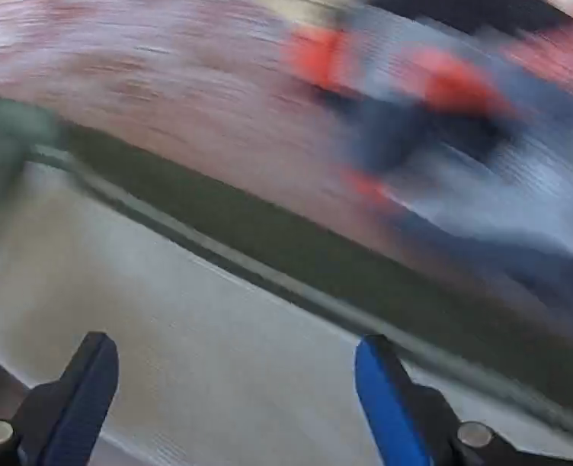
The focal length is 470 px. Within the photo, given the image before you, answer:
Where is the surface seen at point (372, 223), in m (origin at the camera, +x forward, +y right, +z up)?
(0.246, 0.045, 0.005)

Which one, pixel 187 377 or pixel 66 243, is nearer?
pixel 187 377

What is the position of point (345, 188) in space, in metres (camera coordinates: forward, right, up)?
(0.264, 0.034, 0.025)

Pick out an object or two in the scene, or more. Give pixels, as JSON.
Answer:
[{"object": "green ribbed band", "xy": [279, 236]}]

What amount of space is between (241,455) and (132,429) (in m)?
0.044

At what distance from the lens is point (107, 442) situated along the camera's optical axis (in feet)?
0.532

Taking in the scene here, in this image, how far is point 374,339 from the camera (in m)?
0.114

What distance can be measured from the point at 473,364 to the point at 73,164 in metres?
0.230

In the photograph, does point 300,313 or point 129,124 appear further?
point 129,124

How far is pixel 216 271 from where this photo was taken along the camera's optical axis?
0.691 feet

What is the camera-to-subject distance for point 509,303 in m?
0.214

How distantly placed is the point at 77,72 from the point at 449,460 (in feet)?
1.292

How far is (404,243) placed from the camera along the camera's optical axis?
0.235 m

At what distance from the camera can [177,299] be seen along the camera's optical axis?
201mm

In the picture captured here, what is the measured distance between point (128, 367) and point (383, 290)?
0.117m

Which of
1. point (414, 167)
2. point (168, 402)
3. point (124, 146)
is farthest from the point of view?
point (124, 146)

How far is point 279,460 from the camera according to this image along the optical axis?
15.8 centimetres

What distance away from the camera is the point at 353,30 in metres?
0.263
